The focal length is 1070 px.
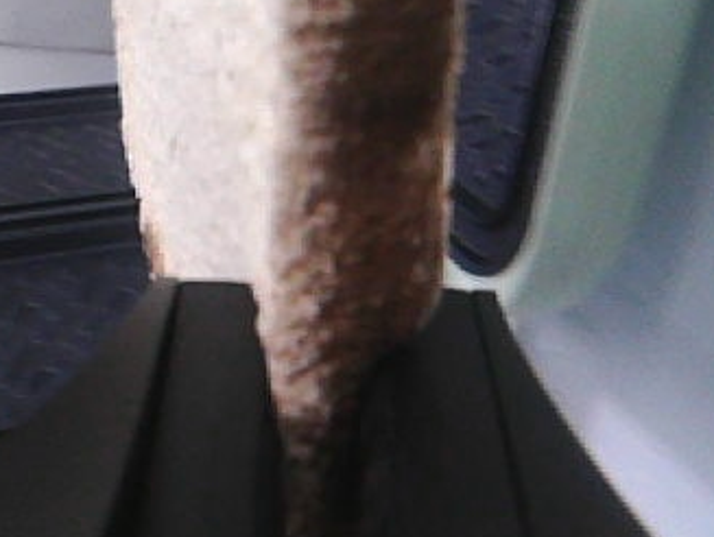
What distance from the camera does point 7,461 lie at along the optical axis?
80mm

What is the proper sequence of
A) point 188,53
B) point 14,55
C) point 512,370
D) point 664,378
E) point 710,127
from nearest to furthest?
1. point 512,370
2. point 188,53
3. point 710,127
4. point 664,378
5. point 14,55

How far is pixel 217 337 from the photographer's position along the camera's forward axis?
0.102 meters

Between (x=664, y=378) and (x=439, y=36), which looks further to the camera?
(x=664, y=378)

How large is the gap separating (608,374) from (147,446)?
271 millimetres

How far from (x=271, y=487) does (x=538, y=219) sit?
0.637ft

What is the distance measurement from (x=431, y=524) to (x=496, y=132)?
0.217 m

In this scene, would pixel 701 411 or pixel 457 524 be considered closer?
pixel 457 524

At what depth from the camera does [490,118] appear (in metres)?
0.293

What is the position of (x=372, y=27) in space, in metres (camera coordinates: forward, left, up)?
(0.080, -0.001, 0.018)

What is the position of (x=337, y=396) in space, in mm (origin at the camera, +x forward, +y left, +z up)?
(97, 2, -11)

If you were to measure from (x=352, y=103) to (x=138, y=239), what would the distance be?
0.888ft

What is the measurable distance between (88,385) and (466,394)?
3.2 cm

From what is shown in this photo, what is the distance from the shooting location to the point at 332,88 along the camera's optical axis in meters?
0.083

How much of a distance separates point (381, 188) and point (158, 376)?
0.026m

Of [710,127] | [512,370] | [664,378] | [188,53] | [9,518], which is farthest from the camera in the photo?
[664,378]

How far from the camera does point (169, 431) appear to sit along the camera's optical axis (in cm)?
9.1

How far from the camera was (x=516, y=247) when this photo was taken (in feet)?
0.920

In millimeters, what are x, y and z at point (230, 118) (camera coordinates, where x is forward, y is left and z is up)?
(105, 13, 15)

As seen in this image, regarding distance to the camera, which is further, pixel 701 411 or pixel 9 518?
pixel 701 411

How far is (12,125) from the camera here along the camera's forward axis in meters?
0.425

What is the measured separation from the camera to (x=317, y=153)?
3.36 inches

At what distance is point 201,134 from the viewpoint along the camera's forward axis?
12.0 cm
